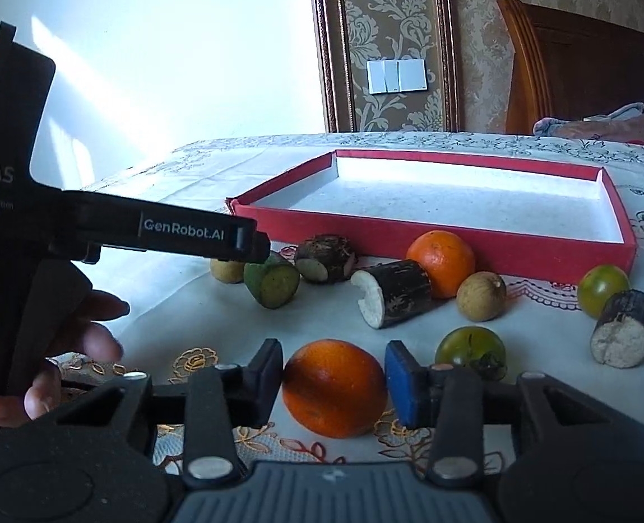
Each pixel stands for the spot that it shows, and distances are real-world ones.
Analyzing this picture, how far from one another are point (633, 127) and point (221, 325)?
140.8cm

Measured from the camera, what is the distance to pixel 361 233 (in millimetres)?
302

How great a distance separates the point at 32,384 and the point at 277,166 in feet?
1.578

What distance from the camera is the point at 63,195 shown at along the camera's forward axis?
141 millimetres

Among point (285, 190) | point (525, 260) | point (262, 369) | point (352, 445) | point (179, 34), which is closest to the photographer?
point (262, 369)

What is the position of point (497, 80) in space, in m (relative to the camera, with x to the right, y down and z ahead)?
(0.571, -0.585, 1.184)

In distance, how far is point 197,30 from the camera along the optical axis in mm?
896

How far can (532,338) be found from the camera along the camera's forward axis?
0.674 feet

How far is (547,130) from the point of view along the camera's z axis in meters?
1.081

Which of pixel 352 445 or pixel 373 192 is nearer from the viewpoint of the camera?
pixel 352 445

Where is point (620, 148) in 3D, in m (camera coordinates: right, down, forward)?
(0.504, -0.188, 0.556)

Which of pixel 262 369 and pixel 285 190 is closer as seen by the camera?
pixel 262 369

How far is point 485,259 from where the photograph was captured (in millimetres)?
266

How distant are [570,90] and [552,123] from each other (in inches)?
8.32

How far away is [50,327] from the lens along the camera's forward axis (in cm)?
17.2

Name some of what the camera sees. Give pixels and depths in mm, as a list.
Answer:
- shallow red tray (620, 228): 259 mm

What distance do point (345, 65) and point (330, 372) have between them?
997 mm

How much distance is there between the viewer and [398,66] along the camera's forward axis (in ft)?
3.344
